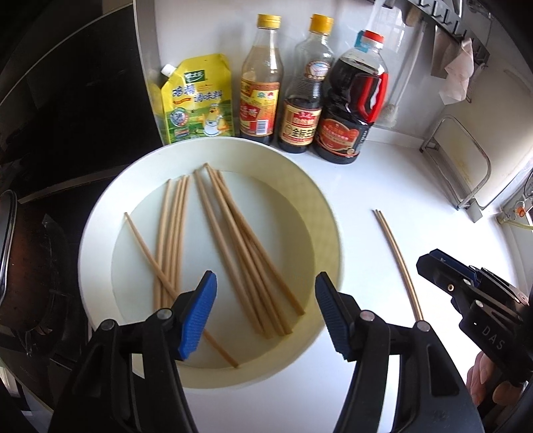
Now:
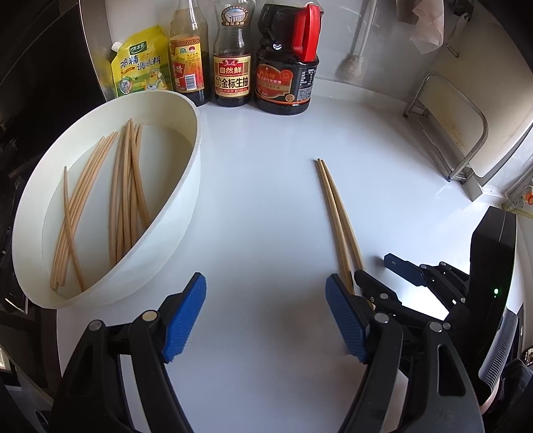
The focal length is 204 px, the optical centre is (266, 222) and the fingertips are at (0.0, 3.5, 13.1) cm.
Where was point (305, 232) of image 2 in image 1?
[380, 274]
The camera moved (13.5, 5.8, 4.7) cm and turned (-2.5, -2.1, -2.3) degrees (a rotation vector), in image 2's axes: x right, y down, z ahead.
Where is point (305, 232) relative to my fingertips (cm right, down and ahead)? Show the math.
In image 1: (380, 274)
Lens distortion: too large to triangulate
Depth by eye ≈ 21.3 cm
Right of the camera = (x − centre x) × depth / focal length = (305 − 266) × 21.3 / 204 = 4.1 cm
Down from the camera = (y − centre y) × depth / focal length = (232 − 222) × 21.3 / 204 = 1.0 cm
From the fingertips = (right, down, depth) − fingertips = (4.1, 1.0, 21.3) − (0.0, 3.5, 13.1) = (4.1, -2.5, 8.2) cm
If I closed now, would that point be between the fingertips? no
